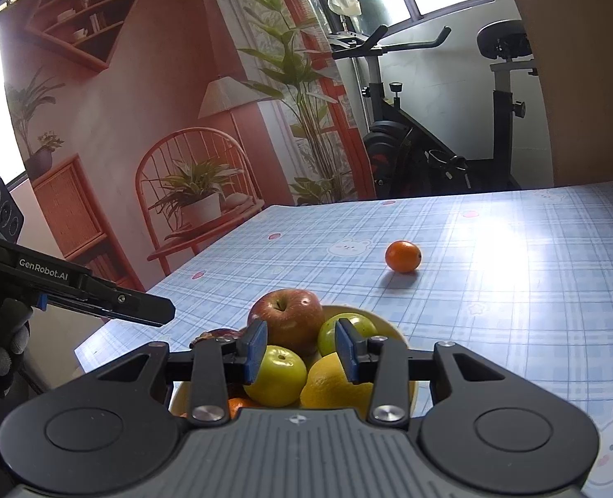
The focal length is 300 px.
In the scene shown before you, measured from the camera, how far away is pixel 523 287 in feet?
0.751

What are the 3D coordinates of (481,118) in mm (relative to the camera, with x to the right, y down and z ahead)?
(731, -540, 1047)

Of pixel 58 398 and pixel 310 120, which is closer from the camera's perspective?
pixel 58 398

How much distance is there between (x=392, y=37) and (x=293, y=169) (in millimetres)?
851

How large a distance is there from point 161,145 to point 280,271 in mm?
712

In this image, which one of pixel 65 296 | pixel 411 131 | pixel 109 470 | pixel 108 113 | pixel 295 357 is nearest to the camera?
pixel 109 470

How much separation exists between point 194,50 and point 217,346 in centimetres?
109.0

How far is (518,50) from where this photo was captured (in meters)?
0.559

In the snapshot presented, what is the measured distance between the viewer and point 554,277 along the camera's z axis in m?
0.219

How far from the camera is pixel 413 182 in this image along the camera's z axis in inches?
47.33

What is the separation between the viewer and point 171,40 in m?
0.792

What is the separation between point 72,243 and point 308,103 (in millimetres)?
976

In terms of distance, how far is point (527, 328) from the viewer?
19.0 centimetres

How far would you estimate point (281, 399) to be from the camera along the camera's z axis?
192mm

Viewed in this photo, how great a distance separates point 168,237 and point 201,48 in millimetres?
669

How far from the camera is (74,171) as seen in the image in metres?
0.740

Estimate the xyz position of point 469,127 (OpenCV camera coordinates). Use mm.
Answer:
(704, -520, 1118)

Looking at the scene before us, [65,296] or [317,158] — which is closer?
[65,296]

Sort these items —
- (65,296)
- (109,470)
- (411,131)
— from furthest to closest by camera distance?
(411,131) > (65,296) > (109,470)

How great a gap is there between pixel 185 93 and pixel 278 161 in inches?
16.27

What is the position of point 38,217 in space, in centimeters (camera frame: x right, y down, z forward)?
(-85.8, -10.0, 70.1)

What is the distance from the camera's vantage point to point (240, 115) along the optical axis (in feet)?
3.190

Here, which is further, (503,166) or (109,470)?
(503,166)
